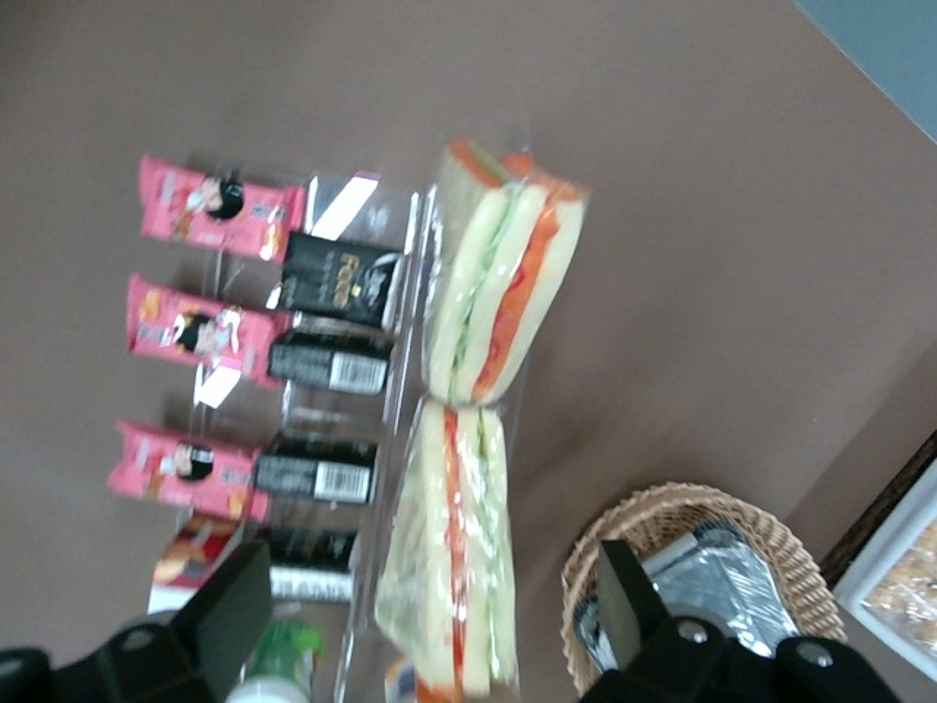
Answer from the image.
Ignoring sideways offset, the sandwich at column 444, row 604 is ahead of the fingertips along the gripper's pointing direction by 0.104 m.
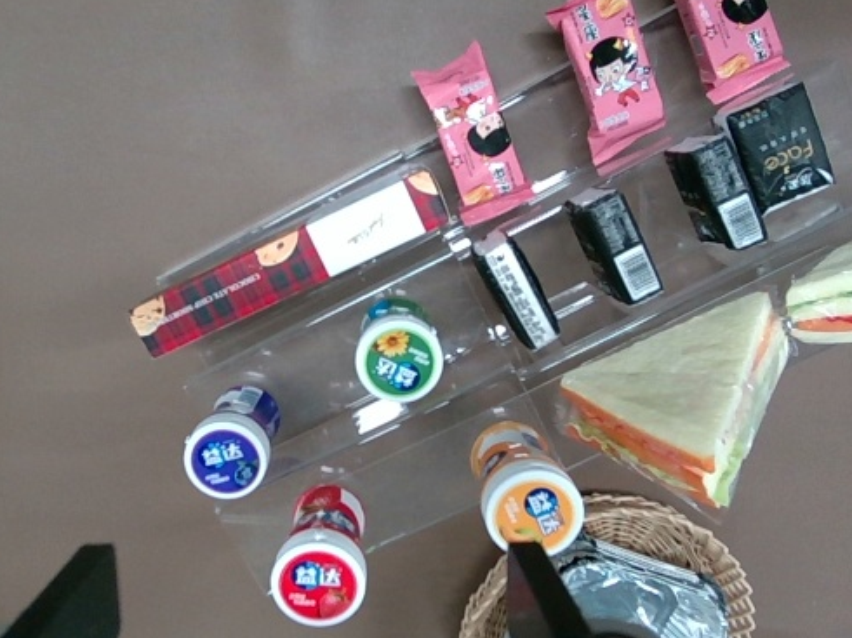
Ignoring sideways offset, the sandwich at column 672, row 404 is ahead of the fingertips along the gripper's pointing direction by 0.211 m.
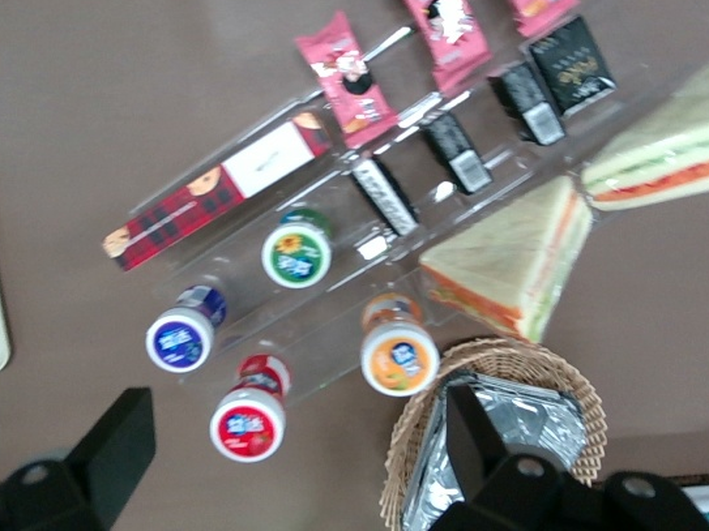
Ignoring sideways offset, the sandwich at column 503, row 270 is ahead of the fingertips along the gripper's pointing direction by 0.202 m.
